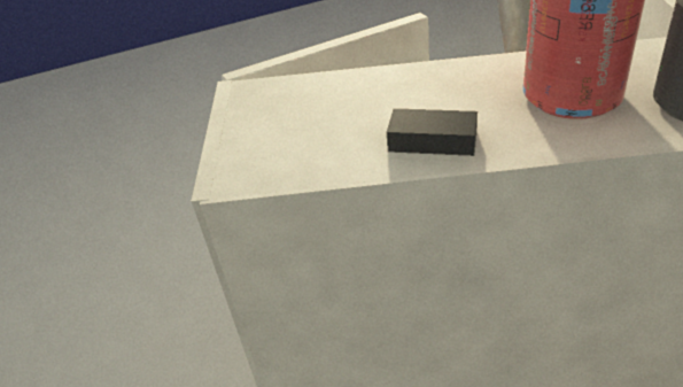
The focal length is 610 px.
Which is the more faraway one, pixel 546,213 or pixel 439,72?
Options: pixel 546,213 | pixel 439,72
pixel 439,72
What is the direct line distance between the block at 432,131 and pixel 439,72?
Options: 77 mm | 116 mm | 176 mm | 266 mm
116 mm
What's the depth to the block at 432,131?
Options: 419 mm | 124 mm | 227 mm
419 mm
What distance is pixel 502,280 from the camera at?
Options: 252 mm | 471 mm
471 mm
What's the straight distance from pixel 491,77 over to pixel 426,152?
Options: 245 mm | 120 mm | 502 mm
120 mm
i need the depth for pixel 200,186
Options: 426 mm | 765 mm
426 mm
